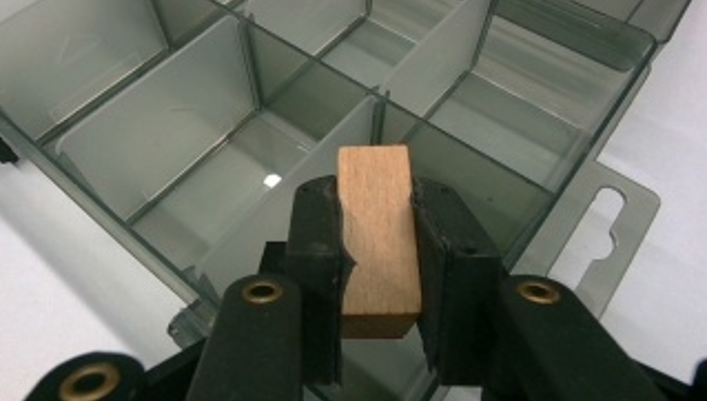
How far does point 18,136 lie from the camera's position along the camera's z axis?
0.113 m

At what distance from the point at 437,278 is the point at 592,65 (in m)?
0.115

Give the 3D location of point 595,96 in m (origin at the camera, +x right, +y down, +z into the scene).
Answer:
(0.085, -0.037, 0.173)

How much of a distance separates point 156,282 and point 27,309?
1.42 inches

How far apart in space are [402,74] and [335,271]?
77 millimetres

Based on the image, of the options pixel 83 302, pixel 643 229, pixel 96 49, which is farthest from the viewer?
pixel 96 49

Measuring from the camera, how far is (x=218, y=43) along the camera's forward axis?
0.133 m

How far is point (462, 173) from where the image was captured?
12.1 cm

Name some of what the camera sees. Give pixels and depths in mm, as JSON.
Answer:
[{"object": "wooden block", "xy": [375, 244], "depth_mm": 82}, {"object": "organizer box", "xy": [193, 131], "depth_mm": 145}]

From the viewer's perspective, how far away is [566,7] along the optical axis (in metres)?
0.141

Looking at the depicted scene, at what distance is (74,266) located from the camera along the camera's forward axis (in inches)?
5.45

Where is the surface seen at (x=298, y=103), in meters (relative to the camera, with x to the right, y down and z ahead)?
(-0.017, -0.030, 0.149)

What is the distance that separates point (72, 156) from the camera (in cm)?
11.2

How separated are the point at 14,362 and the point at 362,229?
10.8cm

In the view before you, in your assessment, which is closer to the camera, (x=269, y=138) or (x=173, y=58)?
(x=173, y=58)

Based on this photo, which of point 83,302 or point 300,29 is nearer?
point 83,302

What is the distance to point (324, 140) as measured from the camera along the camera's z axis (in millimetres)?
101

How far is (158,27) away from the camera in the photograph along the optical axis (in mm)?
171
